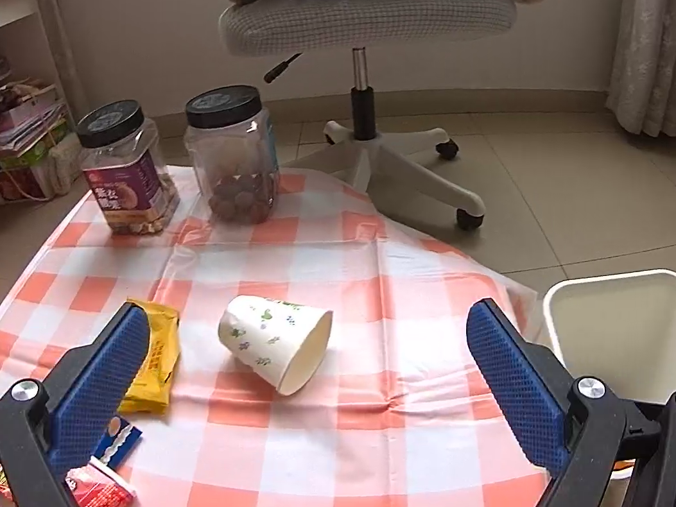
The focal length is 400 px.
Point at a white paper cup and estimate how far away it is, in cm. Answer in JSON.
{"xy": [275, 341], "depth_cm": 30.6}
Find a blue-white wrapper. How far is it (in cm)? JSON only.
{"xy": [118, 443], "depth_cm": 26.4}
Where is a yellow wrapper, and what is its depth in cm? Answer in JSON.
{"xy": [156, 363], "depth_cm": 33.8}
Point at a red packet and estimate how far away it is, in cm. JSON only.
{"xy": [102, 498], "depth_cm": 20.4}
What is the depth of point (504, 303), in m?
0.361
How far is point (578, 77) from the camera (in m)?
1.211
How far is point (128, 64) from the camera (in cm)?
128.3
